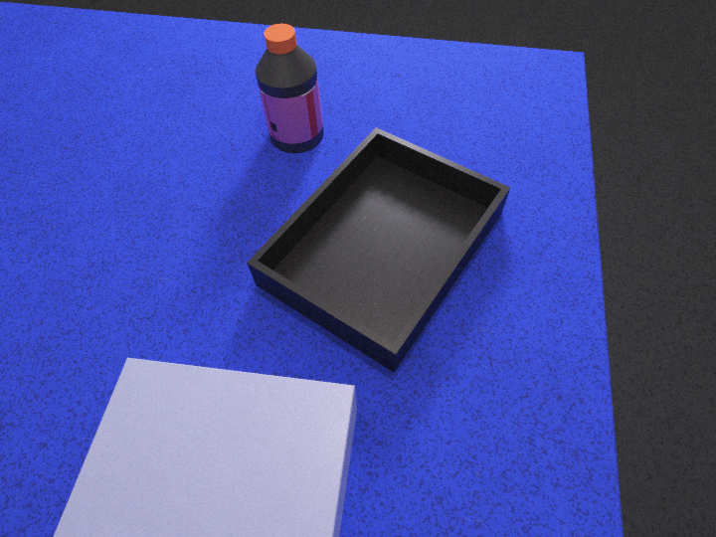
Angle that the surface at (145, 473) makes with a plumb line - 90°
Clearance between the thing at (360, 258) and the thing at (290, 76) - 6.5 cm
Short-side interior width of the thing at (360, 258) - 14.3 cm
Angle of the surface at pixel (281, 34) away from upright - 90°
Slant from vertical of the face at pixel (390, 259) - 90°
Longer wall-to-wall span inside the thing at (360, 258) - 19.5 cm
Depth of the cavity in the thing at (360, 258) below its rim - 3.3 cm
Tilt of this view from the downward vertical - 33°
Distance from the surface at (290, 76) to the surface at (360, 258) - 19.4 cm
